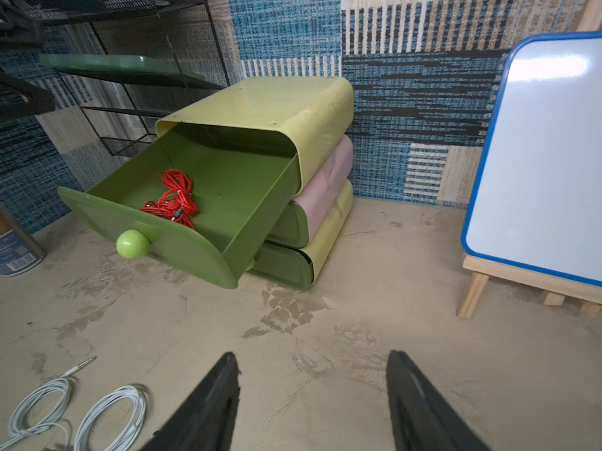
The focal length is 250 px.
fingertip plane to the whiteboard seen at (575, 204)	0.172 meters
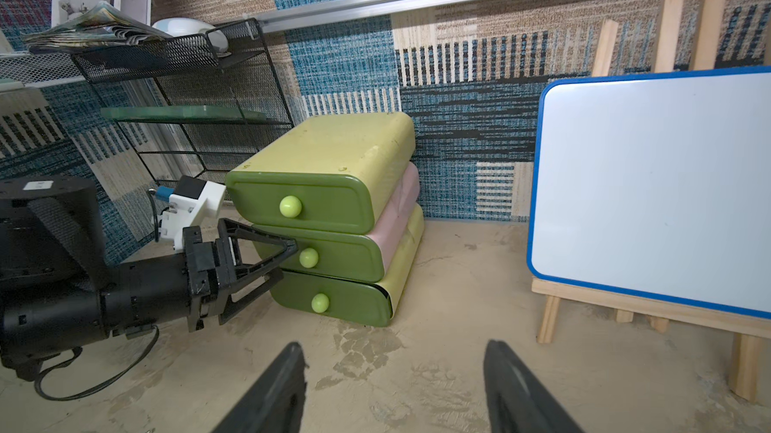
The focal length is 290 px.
fingertip plane to the green drawer seen at (350, 258)	0.239 meters
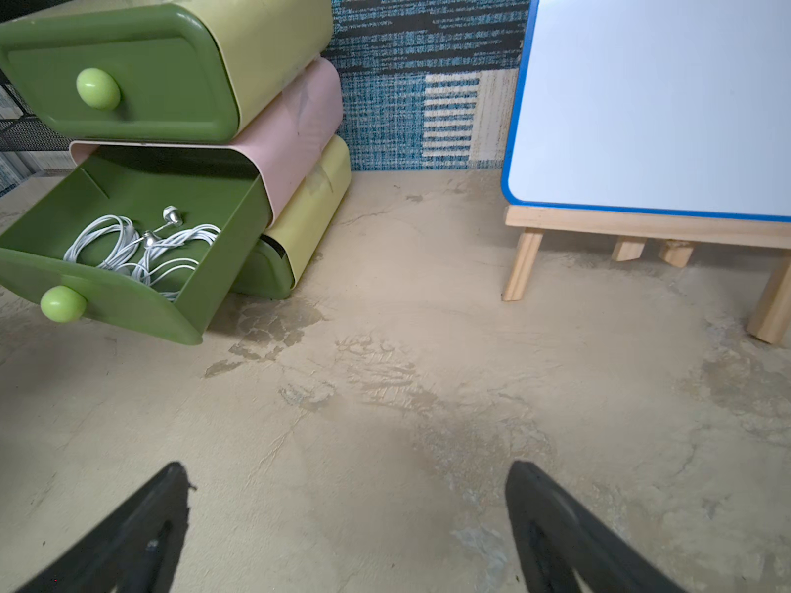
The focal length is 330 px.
fingertip plane to the round light-green knob seen at (99, 89)	0.199 meters
